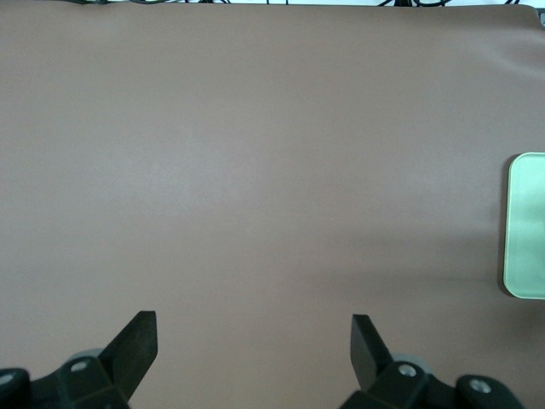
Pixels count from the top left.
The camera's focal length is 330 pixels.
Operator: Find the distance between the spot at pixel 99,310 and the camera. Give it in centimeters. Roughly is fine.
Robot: Approx. 63 cm.
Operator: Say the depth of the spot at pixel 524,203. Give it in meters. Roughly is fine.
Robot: Approx. 0.60 m.
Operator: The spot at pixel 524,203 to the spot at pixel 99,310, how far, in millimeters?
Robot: Approx. 825 mm.
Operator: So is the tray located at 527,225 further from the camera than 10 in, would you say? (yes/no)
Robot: Yes.
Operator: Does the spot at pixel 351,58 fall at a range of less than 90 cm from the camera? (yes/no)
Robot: Yes.
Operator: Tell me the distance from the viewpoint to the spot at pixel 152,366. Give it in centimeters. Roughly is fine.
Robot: Approx. 63 cm.
